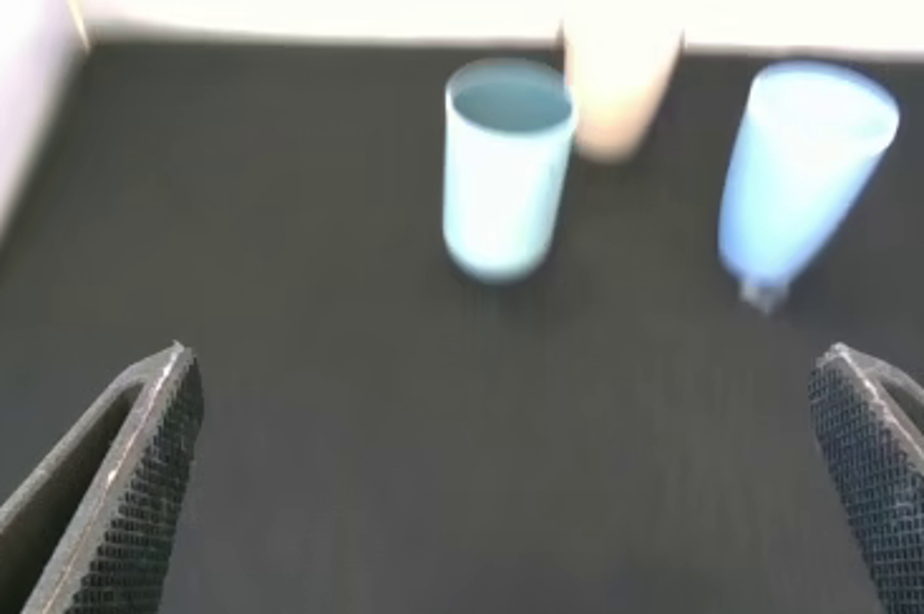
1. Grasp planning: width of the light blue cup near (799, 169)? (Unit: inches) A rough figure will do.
Approx. 3 in.
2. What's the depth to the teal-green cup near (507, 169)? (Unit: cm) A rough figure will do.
Approx. 44 cm.
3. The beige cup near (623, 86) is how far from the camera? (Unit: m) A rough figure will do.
Approx. 0.53 m.
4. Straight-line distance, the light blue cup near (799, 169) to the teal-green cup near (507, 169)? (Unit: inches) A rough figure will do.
Approx. 6 in.
